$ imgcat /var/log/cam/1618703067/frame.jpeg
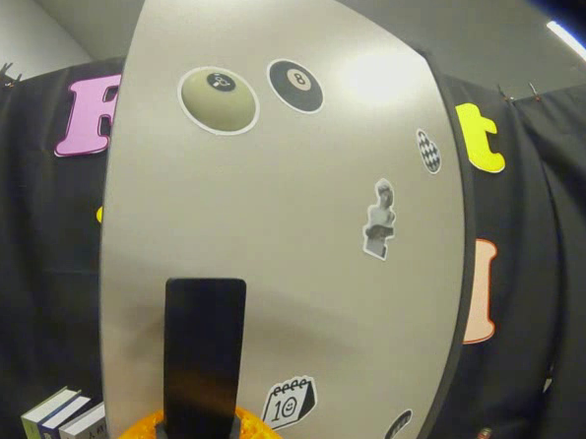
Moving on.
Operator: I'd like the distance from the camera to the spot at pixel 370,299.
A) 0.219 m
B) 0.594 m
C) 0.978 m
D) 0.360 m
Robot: A
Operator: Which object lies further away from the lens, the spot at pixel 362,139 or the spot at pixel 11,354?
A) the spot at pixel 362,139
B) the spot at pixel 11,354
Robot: B
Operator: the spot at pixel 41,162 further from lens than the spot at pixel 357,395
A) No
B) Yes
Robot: B
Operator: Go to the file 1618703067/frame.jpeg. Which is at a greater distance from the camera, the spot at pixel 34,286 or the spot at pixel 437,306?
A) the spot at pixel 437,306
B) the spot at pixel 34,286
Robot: B
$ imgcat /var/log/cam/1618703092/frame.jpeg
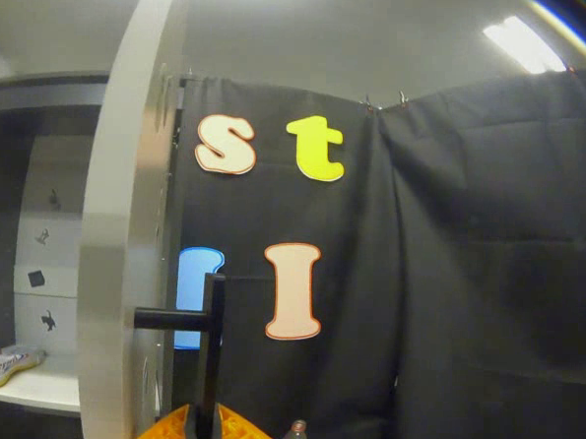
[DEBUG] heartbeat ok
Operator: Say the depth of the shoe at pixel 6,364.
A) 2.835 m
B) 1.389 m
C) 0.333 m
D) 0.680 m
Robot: C
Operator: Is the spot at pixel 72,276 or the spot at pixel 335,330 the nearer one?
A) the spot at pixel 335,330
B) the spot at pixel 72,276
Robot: B
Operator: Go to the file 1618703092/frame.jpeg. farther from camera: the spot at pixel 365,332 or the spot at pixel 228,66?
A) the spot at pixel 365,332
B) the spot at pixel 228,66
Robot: B
